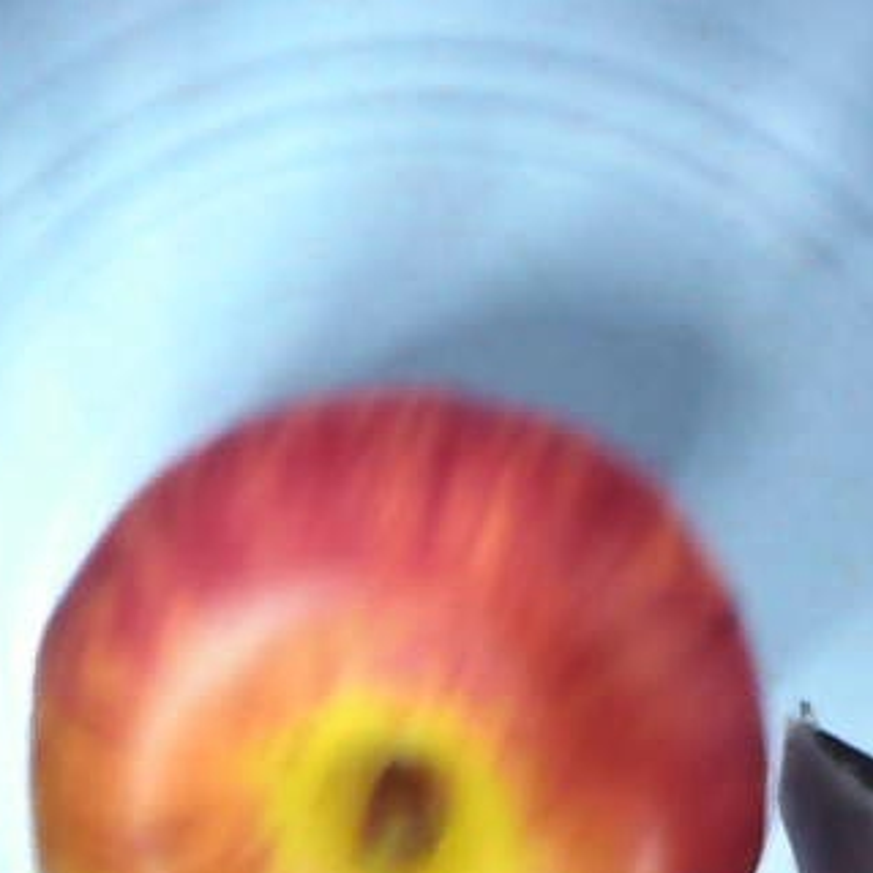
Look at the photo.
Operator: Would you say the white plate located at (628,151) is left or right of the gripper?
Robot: right
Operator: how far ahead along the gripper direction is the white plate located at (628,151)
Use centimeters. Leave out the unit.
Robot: 4.5
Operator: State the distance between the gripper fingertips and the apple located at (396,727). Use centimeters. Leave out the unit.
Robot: 2.2
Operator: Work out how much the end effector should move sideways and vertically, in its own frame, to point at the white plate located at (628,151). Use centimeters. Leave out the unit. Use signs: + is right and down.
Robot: 3.2, -5.9
